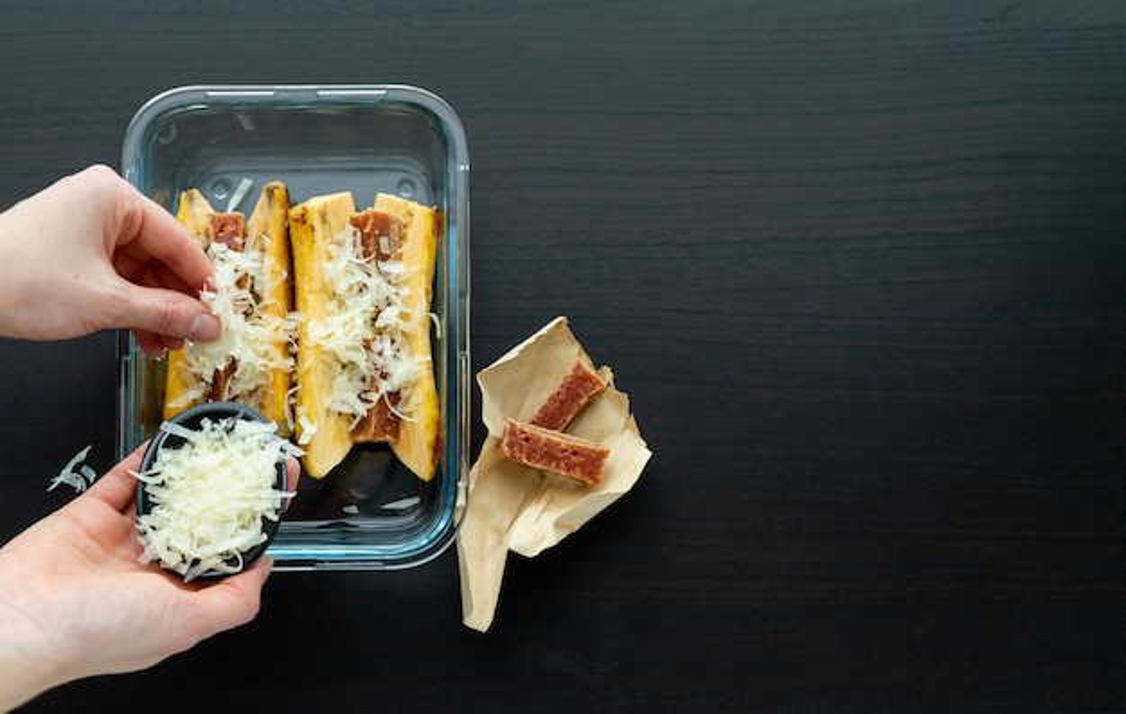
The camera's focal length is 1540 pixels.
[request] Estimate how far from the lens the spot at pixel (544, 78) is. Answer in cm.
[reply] Around 76.1 centimetres.
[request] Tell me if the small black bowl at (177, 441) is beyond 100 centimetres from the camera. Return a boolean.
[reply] False
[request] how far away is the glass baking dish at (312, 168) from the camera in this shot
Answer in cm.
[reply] I'd estimate 75.4 centimetres.
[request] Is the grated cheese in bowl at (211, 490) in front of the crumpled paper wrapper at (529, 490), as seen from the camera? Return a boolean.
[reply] True
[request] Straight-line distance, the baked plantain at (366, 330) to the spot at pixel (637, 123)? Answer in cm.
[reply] Around 17.1 centimetres.
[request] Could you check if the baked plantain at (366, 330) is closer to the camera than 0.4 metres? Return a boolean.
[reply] False
